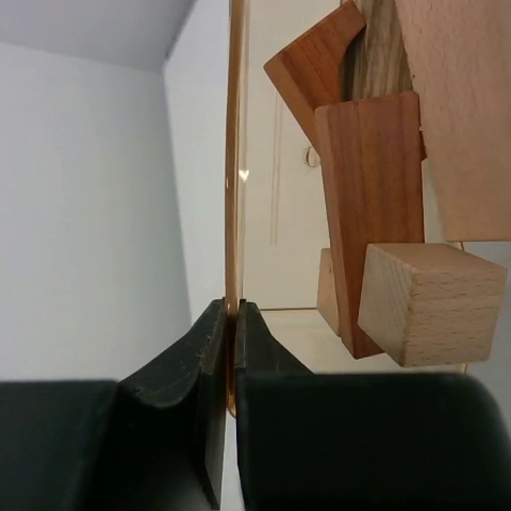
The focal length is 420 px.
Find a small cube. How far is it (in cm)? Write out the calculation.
Pixel: (432, 295)
Endpoints: (360, 298), (498, 312)
Size in pixels = √((498 − 360)² + (312 − 298)²) = 139 px
Physical size ≈ 3.6 cm
Distance from the camera = focal length × physical size ÷ size in pixels = 420 × 3.6 ÷ 139 = 10.9 cm
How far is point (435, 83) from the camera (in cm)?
11.0
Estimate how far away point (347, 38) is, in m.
0.137
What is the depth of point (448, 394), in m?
0.033
